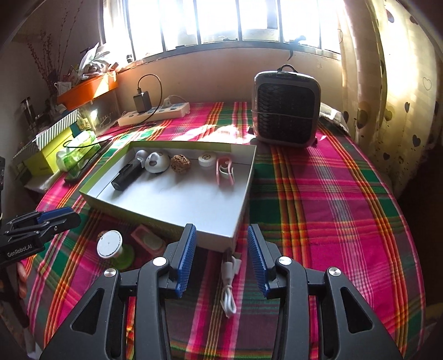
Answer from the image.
Check whether the width of the walnut at (x=180, y=163) is under 0.5in. True or false?
Answer:
False.
Quick one: depth of the white round gadget at (x=156, y=163)? Round it.
Answer:
10in.
Judging from the image, how far is the small white jar at (x=205, y=160) from the white-lidded green container at (x=109, y=244)? Round it.
Answer:
7in.
